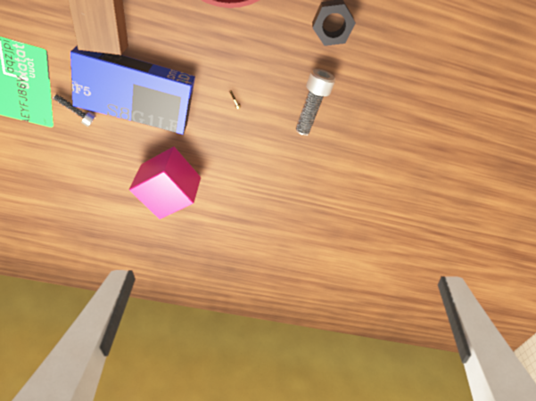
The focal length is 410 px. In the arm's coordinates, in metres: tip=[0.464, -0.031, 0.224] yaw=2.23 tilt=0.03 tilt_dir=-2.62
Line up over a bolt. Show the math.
Bolt: at (313, 100)
Where the gripper would land: (289, 14)
Offset right in the image ≈ 0.024 m
Offset up in the image ≈ -0.072 m
Image right, in the arm's axes = (cos(yaw), sin(yaw)) = (cos(2.23), sin(2.23)) = (-0.612, 0.790)
Image up, in the arm's axes = (-sin(yaw), cos(yaw)) = (-0.790, -0.612)
Move = offset right · image right + offset up · image up = 0.024 · (-0.612, 0.790) + (-0.072) · (-0.790, -0.612) = (0.042, 0.063) m
Target = tip + move = (0.464, -0.031) + (0.042, 0.063) = (0.506, 0.032) m
Length of the move = √(0.042² + 0.063²) = 0.076 m
Lined up before the move (within 0.02 m)? 0.076 ≥ 0.02, so no
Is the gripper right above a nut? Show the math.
Nut: at (340, 33)
Where the gripper would land: (289, 14)
Offset right in the image ≈ 0.044 m
Offset up in the image ≈ -0.011 m
Image right, in the arm's axes = (cos(yaw), sin(yaw)) = (cos(2.23), sin(2.23)) = (-0.612, 0.790)
Image up, in the arm's axes = (-sin(yaw), cos(yaw)) = (-0.790, -0.612)
Move = offset right · image right + offset up · image up = 0.044 · (-0.612, 0.790) + (-0.011) · (-0.790, -0.612) = (-0.018, 0.041) m
Target = tip + move = (0.464, -0.031) + (-0.018, 0.041) = (0.446, 0.010) m
Length of the move = √((-0.018)² + 0.041²) = 0.045 m
Lined up (within 0.02 m)? 0.045 ≥ 0.02, so no
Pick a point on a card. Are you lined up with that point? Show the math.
Card: at (25, 83)
Where the gripper would land: (289, 14)
Offset right in the image ≈ -0.261 m
Offset up in the image ≈ -0.069 m
Image right, in the arm's axes = (cos(yaw), sin(yaw)) = (cos(2.23), sin(2.23)) = (-0.612, 0.790)
Image up, in the arm's axes = (-sin(yaw), cos(yaw)) = (-0.790, -0.612)
Move = offset right · image right + offset up · image up = -0.261 · (-0.612, 0.790) + (-0.069) · (-0.790, -0.612) = (0.214, -0.164) m
Target = tip + move = (0.464, -0.031) + (0.214, -0.164) = (0.678, -0.195) m
Length of the move = √(0.214² + (-0.164)²) = 0.270 m
Lined up (within 0.02 m)? 0.270 ≥ 0.02, so no
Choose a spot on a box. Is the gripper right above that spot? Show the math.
Box: at (131, 89)
Where the gripper would land: (289, 14)
Offset right in the image ≈ -0.147 m
Offset up in the image ≈ -0.063 m
Image right, in the arm's axes = (cos(yaw), sin(yaw)) = (cos(2.23), sin(2.23)) = (-0.612, 0.790)
Image up, in the arm's axes = (-sin(yaw), cos(yaw)) = (-0.790, -0.612)
Move = offset right · image right + offset up · image up = -0.147 · (-0.612, 0.790) + (-0.063) · (-0.790, -0.612) = (0.140, -0.078) m
Target = tip + move = (0.464, -0.031) + (0.140, -0.078) = (0.604, -0.109) m
Length of the move = √(0.140² + (-0.078)²) = 0.160 m
Lined up (within 0.02 m)? 0.160 ≥ 0.02, so no
